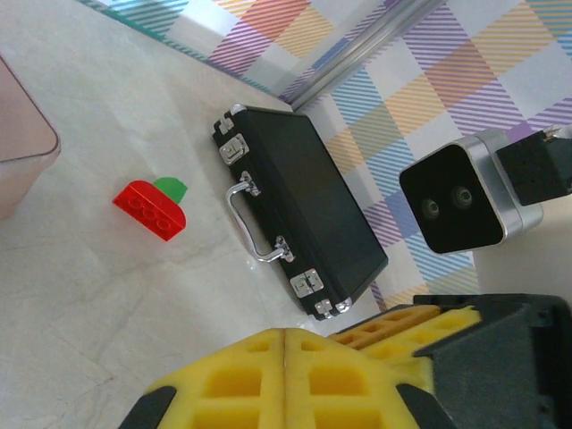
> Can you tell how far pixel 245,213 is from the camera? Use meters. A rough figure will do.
0.46m
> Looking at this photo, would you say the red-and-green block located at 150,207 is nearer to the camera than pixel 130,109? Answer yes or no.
yes
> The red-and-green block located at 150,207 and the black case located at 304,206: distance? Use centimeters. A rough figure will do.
20cm
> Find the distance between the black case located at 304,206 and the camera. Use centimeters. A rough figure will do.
45cm
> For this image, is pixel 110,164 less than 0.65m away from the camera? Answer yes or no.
yes
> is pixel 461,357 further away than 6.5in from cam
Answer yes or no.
no
